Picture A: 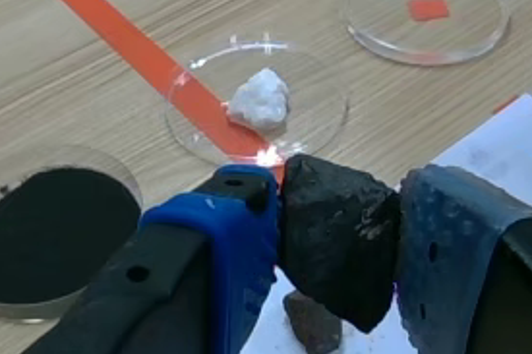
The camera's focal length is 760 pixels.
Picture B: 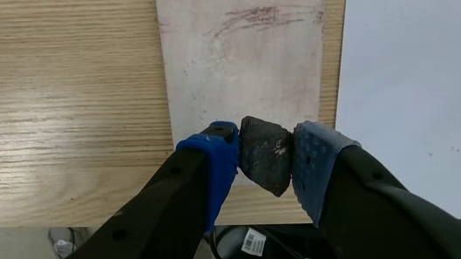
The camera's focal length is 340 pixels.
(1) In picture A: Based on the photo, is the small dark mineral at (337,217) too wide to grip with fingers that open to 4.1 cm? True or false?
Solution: False
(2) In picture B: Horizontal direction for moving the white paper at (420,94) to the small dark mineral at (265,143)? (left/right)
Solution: Left
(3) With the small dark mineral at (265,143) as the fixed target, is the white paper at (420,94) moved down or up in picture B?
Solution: Down
